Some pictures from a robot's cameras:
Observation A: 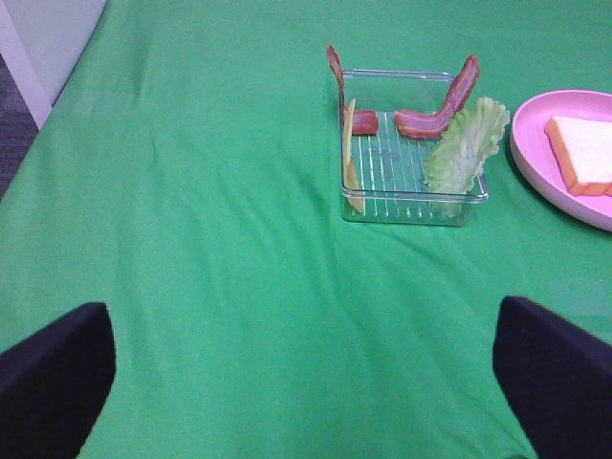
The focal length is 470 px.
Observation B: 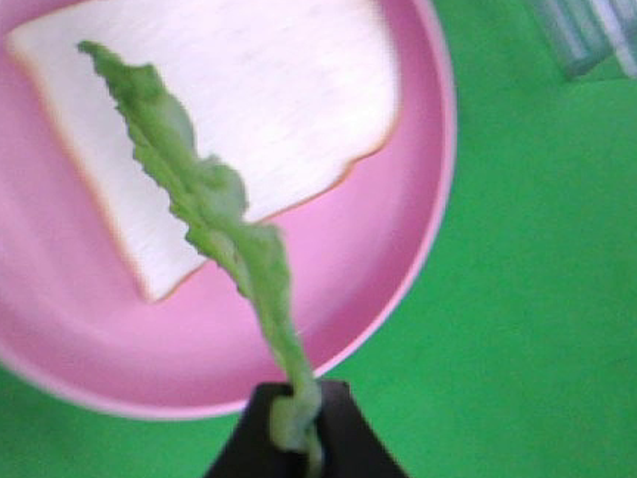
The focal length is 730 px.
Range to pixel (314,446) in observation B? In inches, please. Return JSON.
{"result_in": 3.8}
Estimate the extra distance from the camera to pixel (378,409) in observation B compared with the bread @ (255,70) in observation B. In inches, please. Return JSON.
{"result_in": 2.2}
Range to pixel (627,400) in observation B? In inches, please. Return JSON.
{"result_in": 15.1}
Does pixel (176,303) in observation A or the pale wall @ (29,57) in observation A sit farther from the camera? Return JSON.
{"result": "pale wall @ (29,57) in observation A"}
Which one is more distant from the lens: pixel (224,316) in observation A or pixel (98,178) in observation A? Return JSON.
{"result": "pixel (98,178) in observation A"}
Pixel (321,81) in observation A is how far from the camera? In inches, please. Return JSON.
{"result_in": 23.8}
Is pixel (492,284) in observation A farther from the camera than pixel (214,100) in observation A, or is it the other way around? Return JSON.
{"result": "pixel (214,100) in observation A"}
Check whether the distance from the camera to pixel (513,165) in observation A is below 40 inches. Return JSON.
{"result": true}
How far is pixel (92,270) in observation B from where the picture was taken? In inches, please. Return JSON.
{"result_in": 11.1}
